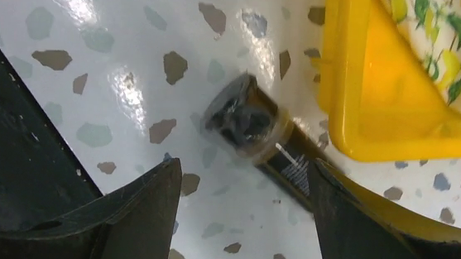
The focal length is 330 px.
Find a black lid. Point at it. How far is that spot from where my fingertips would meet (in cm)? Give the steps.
Where the fingertips would meet: at (242, 165), depth ≈ 14.9 cm
Black lid: at (242, 112), depth ≈ 17.6 cm
Ahead = object depth - fingertip depth = 17.6 - 14.9 = 2.7 cm
Right of the fingertips ≈ -0.1 cm
Down from the fingertips ≈ -2.5 cm
Straight-line distance = sqrt(ahead^2 + right^2 + down^2) = sqrt(2.7^2 + (-0.1)^2 + (-2.5)^2) = 3.7 cm
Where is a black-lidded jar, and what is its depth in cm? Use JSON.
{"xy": [258, 128], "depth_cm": 18.0}
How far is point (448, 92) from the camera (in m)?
0.226
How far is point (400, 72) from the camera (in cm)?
22.3
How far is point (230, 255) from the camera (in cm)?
23.6
